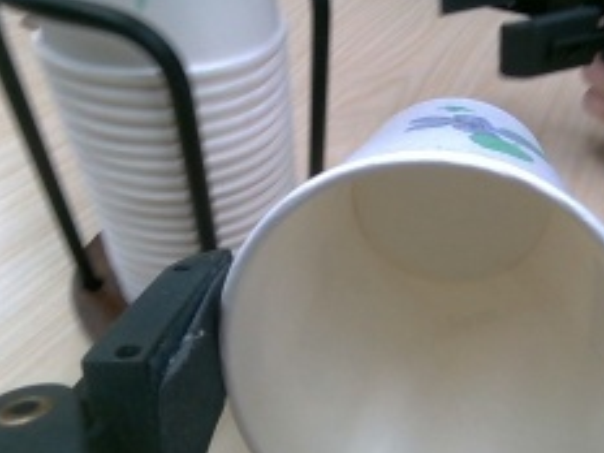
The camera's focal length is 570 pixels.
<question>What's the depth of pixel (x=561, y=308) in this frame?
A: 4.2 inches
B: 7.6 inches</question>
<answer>A</answer>
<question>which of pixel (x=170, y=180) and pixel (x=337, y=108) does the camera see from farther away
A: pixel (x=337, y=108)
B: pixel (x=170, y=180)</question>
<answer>A</answer>
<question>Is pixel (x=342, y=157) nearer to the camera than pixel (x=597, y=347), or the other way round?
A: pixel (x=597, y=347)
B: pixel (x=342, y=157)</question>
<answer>A</answer>
